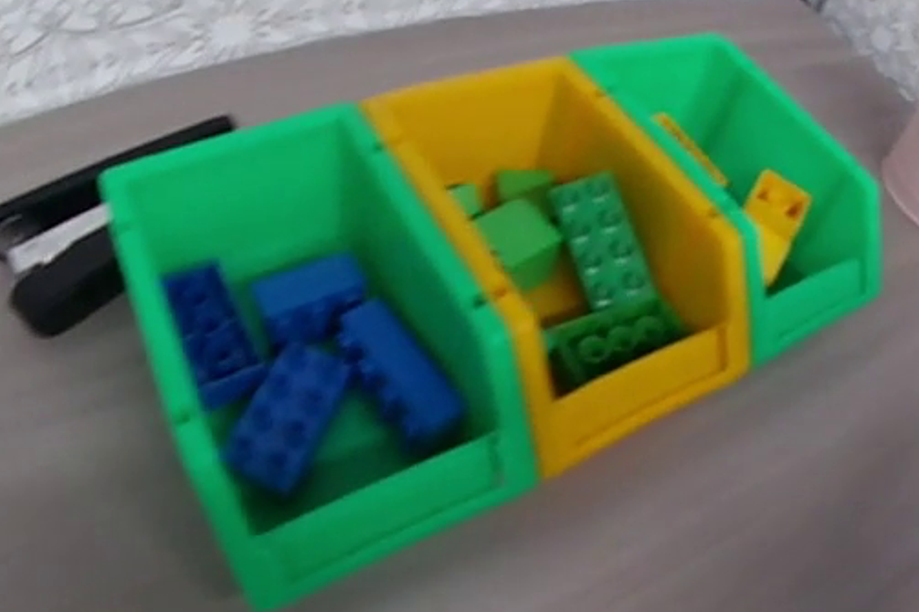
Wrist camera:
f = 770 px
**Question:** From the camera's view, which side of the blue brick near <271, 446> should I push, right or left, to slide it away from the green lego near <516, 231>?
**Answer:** right

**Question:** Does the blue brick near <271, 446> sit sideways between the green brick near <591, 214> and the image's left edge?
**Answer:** yes

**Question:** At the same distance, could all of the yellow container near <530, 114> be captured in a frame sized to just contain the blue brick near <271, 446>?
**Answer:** no

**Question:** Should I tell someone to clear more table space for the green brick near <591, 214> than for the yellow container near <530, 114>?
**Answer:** no

